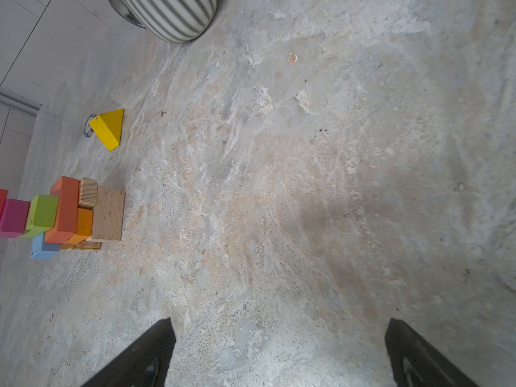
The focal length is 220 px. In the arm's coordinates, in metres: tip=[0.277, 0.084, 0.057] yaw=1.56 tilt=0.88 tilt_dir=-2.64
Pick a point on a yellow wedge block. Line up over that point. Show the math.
Yellow wedge block: at (106, 124)
Going straight down, the gripper lands at: (315, 315)
Offset right in the image ≈ -0.281 m
Offset up in the image ≈ 0.210 m
Image right, in the arm's axes = (cos(yaw), sin(yaw)) = (cos(1.56), sin(1.56)) = (0.011, 1.000)
Image up, in the arm's axes = (-sin(yaw), cos(yaw)) = (-1.000, 0.011)
Move = offset right × image right + offset up × image up = -0.281 × (0.011, 1.000) + 0.210 × (-1.000, 0.011) = (-0.213, -0.279) m
New position = tip + move = (0.277, 0.084) + (-0.213, -0.279) = (0.064, -0.195) m
Length of the move = √((-0.213)² + (-0.279)²) = 0.351 m
Already lined up (within 0.02 m)? 0.351 ≥ 0.02, so no
